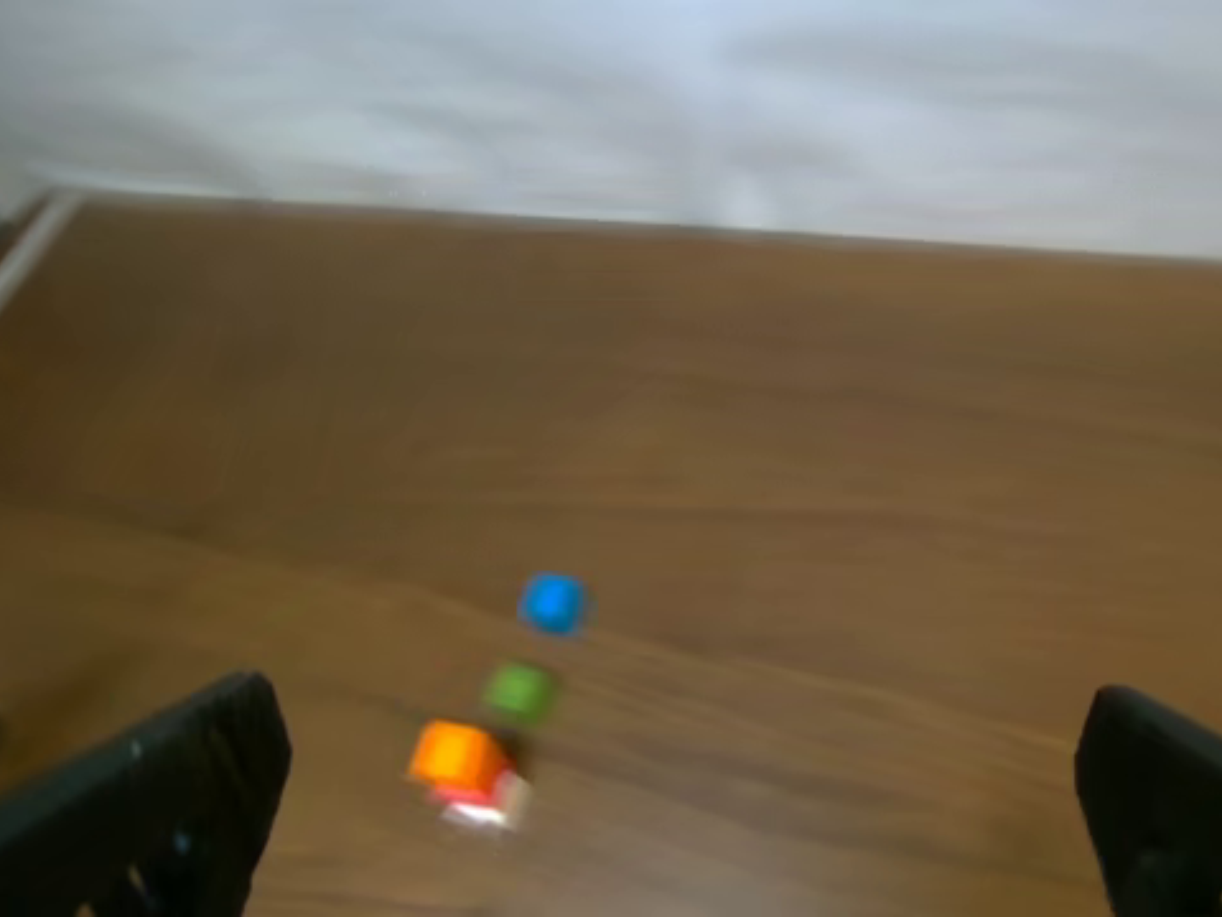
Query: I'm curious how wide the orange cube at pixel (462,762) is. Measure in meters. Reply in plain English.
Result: The span of the orange cube at pixel (462,762) from edge to edge is 0.047 m.
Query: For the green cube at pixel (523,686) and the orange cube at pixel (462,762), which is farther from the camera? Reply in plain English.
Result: For the green cube at pixel (523,686) versus the orange cube at pixel (462,762), the deeper object is the green cube.
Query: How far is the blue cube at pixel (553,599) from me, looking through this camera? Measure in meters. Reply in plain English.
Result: The z-distance from the camera to the blue cube at pixel (553,599) is 0.536 m.
